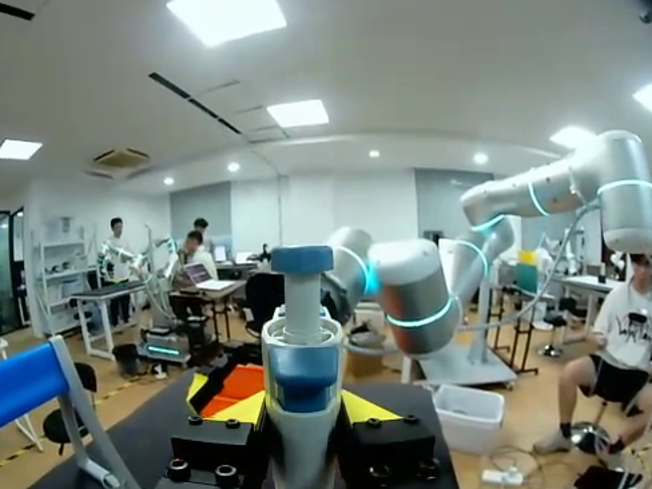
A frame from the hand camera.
For this image, determine the depth of the point at <261, 171>. Report lengths in cm. Approximately 521cm
Of the point at <167, 173> and the point at <279, 203>, which sits deeper in the scene? The point at <279, 203>
Say the depth of the point at <120, 473>. Report lengths in cm. Approximately 22cm
Where along the depth axis is the point at <106, 221>, counting from the camera? Report lengths in cm. Approximately 413cm
depth of the point at <134, 298>
Report lengths in cm. Approximately 419cm
Where along the depth axis is the point at <476, 150>, counting from the camera? Report lengths in cm. Approximately 378cm
